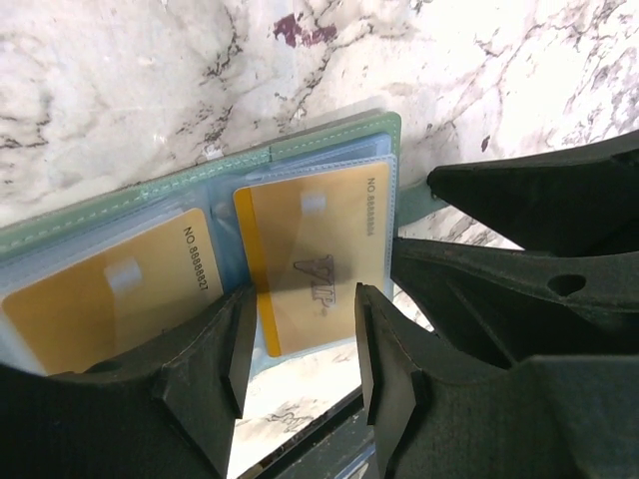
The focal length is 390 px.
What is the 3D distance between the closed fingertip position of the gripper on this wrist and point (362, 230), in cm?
3.3

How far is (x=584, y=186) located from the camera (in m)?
0.160

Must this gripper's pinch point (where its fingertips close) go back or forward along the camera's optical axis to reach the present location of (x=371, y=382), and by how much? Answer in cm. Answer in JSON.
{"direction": "back", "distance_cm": 3.6}

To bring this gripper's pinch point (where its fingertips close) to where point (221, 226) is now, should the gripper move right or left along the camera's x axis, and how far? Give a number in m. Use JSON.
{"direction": "left", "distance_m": 0.027}

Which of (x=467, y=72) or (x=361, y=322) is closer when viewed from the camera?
(x=361, y=322)

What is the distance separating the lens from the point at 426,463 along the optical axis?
66 mm

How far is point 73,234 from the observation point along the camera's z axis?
104 millimetres

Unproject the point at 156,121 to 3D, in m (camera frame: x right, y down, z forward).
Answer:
(-0.047, -0.035, 0.109)

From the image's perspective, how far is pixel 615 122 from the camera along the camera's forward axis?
1.232 feet

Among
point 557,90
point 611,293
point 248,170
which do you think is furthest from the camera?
point 557,90

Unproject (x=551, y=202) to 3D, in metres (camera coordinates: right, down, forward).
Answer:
(0.102, -0.019, 0.173)

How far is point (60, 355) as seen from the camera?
107mm

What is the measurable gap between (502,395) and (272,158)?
0.108m

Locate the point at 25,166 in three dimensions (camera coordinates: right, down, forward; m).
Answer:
(-0.072, -0.019, 0.094)

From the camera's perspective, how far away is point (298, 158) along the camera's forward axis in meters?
0.137

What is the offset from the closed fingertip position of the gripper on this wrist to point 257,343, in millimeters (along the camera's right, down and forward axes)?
(-21, 23, 16)

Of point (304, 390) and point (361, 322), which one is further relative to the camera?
point (304, 390)

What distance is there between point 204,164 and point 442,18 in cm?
12.1

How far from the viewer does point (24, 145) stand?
92 mm

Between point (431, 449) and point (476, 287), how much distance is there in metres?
0.087

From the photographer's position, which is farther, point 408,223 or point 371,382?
point 408,223

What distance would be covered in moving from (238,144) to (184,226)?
0.032 m

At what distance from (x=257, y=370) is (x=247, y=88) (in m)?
0.121

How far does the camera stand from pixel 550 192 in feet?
0.559

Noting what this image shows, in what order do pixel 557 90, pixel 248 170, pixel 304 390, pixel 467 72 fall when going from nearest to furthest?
1. pixel 248 170
2. pixel 467 72
3. pixel 304 390
4. pixel 557 90

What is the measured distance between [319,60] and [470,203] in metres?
0.108

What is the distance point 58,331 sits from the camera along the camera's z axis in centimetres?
10.5
